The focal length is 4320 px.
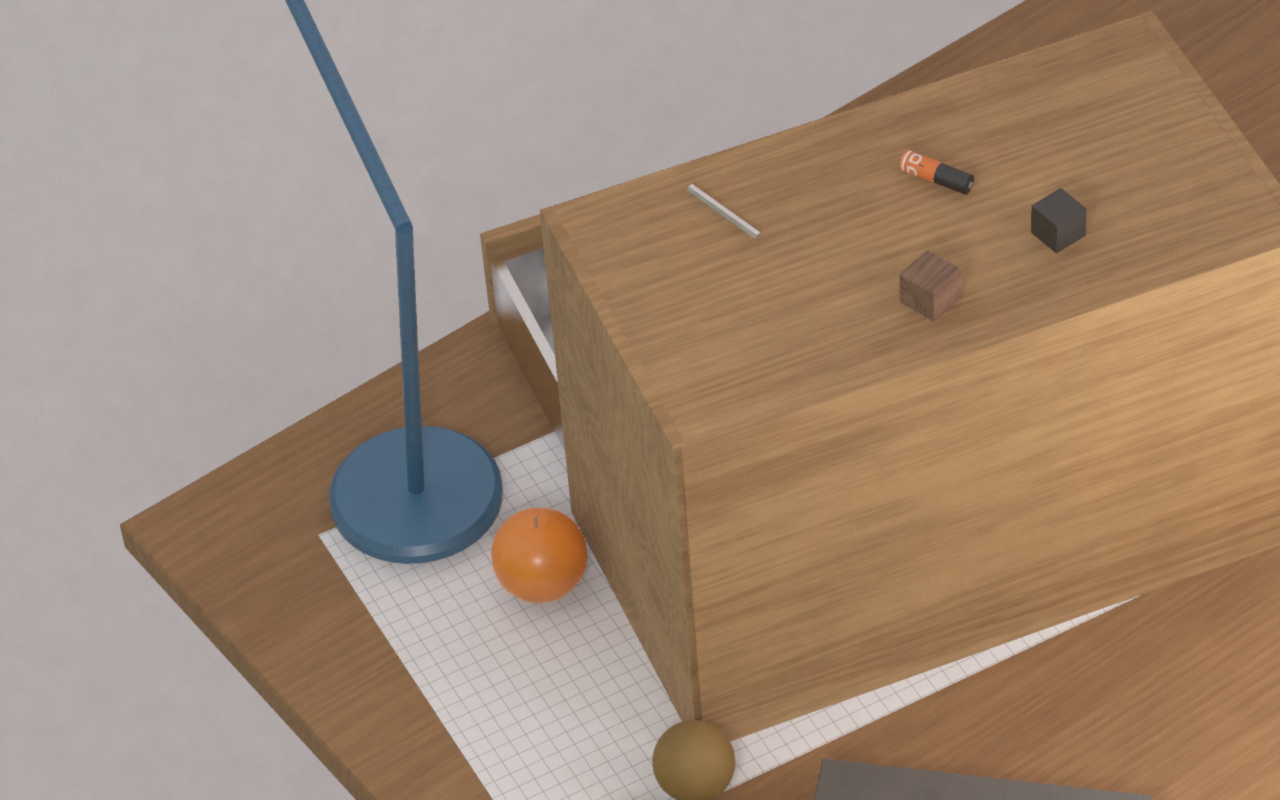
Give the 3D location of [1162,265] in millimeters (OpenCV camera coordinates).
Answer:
(342, -88, 2825)

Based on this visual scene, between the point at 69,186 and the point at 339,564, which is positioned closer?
the point at 339,564

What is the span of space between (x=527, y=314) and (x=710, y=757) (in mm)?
409

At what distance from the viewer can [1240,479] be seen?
2990mm

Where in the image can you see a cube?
[1058, 220]

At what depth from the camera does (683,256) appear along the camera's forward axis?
2.855 m

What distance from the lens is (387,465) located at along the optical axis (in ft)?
10.295

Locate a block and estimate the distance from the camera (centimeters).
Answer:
(930, 285), 278.5 centimeters

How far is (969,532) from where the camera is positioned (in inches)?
114.68

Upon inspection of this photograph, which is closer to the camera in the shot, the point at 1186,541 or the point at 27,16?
the point at 1186,541

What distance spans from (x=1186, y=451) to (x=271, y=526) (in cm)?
66.8

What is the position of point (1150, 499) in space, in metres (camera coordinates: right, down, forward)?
(0.351, 0.068, 2.966)

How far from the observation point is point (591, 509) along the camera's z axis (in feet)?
10.001

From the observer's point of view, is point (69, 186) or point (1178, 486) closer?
point (1178, 486)

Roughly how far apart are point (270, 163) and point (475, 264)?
281 millimetres

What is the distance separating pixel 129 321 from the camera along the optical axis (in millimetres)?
4530

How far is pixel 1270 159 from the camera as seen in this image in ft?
10.904

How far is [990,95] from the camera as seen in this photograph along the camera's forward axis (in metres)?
2.942

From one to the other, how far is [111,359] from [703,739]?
1.719m
